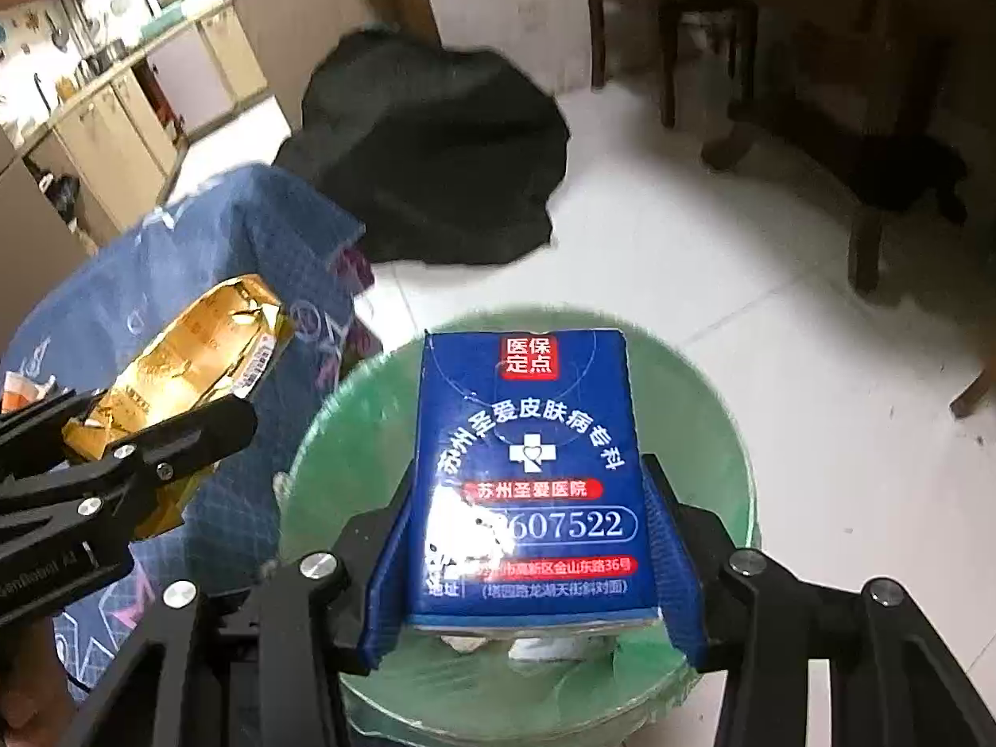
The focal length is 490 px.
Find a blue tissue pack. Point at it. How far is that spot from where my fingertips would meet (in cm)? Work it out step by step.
Where the fingertips would meet: at (539, 490), depth: about 12.9 cm
Blue tissue pack: at (528, 537), depth: about 8.8 cm
Forward = object depth - fingertip depth = 8.8 - 12.9 = -4.1 cm
Right of the fingertips: about -0.3 cm
Down from the fingertips: about -0.2 cm
Distance = sqrt(forward^2 + right^2 + down^2) = sqrt((-4.1)^2 + (-0.3)^2 + (-0.2)^2) = 4.1 cm
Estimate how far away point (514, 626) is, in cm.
8.0
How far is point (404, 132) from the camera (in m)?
1.004
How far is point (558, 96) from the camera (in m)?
1.514
